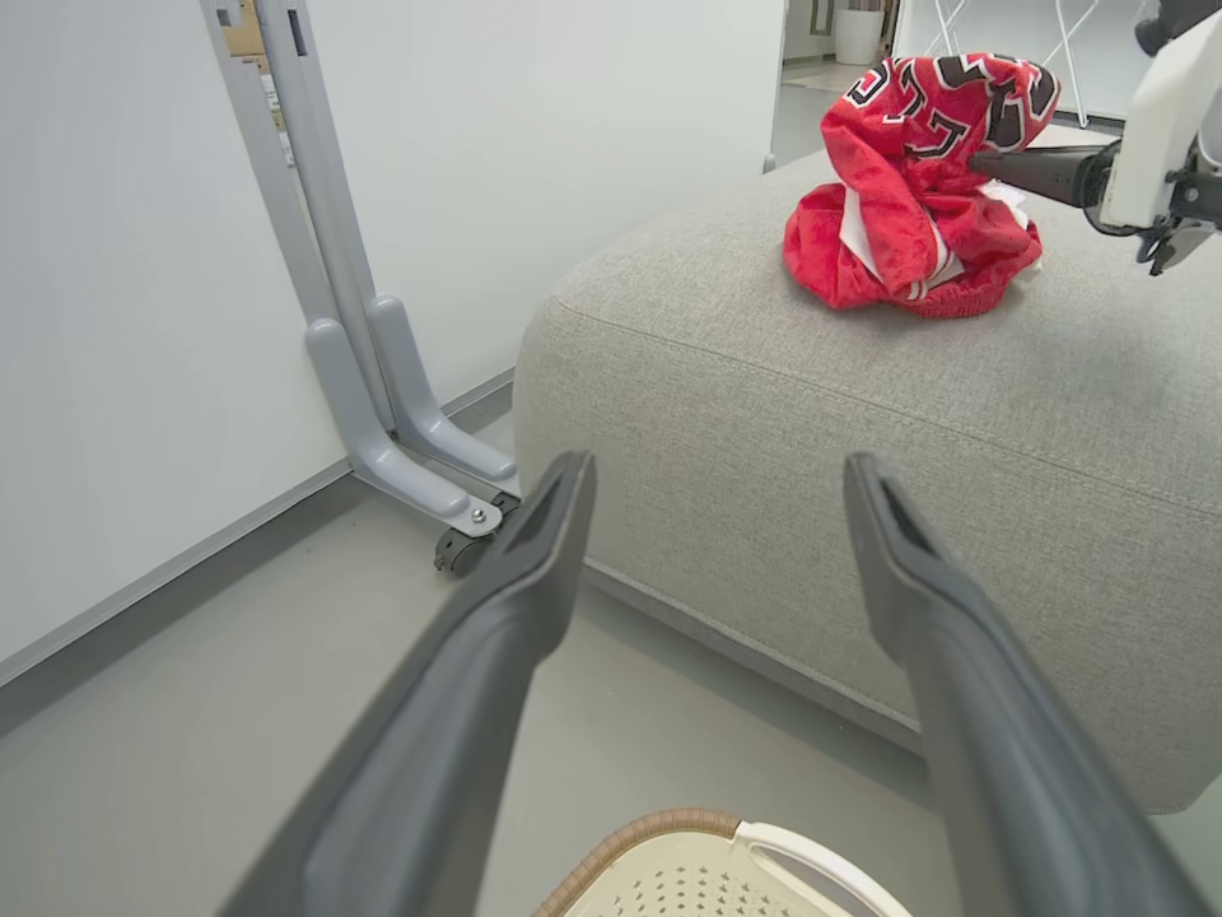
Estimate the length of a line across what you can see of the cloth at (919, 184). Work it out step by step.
True size ≈ 14.3 cm
Endpoints: (904, 307), (935, 58)
Size in pixels = √((935 - 904)² + (307 - 58)²) = 251 px
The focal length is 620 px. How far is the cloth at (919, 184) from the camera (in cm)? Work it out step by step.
Depth = focal length × true size / size in pixels = 620 × 14.3 / 251 = 35.3 cm
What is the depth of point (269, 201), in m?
0.535
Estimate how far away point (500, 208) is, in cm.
75.9
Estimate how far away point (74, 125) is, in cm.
40.4
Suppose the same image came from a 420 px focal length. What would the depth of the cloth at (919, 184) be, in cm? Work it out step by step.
Depth = focal length × true size / size in pixels = 420 × 14.3 / 251 = 23.9 cm
